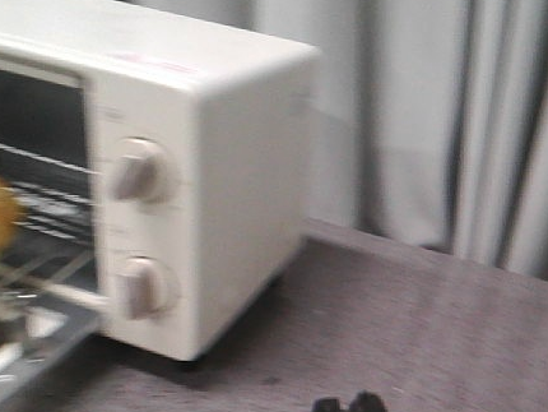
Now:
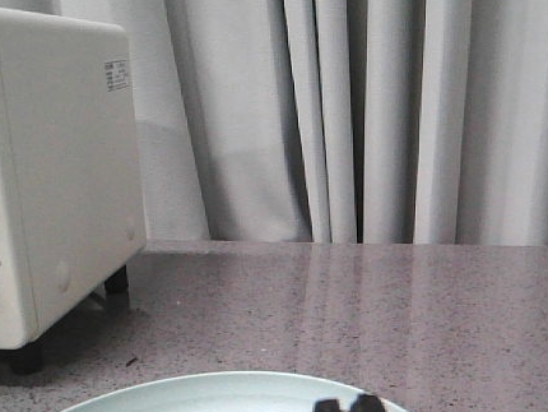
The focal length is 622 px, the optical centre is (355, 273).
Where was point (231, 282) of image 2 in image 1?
[368, 296]
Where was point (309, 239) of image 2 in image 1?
[451, 247]
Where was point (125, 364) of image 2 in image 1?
[266, 382]
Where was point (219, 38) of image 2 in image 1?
[413, 39]
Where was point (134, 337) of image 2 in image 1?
[274, 348]
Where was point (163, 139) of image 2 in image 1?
[337, 130]
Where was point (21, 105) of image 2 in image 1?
[222, 164]
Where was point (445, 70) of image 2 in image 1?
out of view
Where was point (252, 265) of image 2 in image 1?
[391, 277]
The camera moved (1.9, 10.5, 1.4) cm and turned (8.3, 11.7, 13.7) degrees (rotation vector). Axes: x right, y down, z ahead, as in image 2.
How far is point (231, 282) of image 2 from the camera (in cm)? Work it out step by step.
Match in image 1: (368, 296)
Lens distortion: small
Without the rotation = (368, 296) rotated by (-8.3, -11.7, -13.7) degrees = (256, 400)
Disparity in y = 400 − 282 = 118 px
Pixels from centre = 400 − 273 = 127 px
Depth = (focal length × move down − pixels from centre × move ahead) / disparity = (622 × 10.5 − 127 × 1.4) / 118 = (6531 − 177.8) / 118 = 6353.2 / 118 = 53.8 cm
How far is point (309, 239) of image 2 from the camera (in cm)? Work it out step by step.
Match in image 1: (451, 247)
Lens distortion: small
Without the rotation = (451, 247) rotated by (-8.3, -11.7, -13.7) degrees = (326, 330)
Disparity in y = 330 − 239 = 91 px
Pixels from centre = 330 − 273 = 57 px
Depth = (focal length × move down − pixels from centre × move ahead) / disparity = (622 × 10.5 − 57 × 1.4) / 91 = (6531 − 79.8) / 91 = 6451.2 / 91 = 70.9 cm
